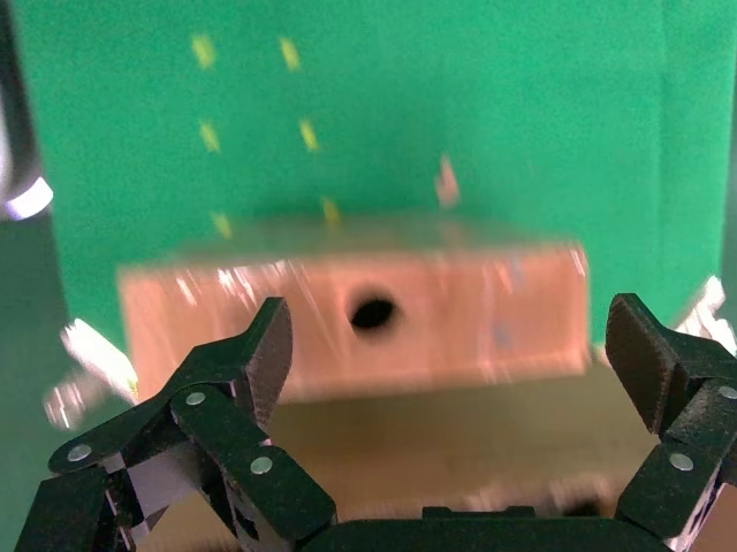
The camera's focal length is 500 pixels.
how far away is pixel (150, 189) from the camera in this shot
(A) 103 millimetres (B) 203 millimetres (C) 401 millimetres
C
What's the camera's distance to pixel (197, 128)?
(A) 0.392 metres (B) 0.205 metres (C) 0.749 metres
A
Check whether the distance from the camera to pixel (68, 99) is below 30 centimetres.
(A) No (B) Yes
A
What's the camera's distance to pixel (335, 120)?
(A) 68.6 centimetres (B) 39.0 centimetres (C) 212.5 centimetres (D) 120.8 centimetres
B
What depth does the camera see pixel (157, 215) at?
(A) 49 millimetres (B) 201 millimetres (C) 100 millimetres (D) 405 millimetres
D
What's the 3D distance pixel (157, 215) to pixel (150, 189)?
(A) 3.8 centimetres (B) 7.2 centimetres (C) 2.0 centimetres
C
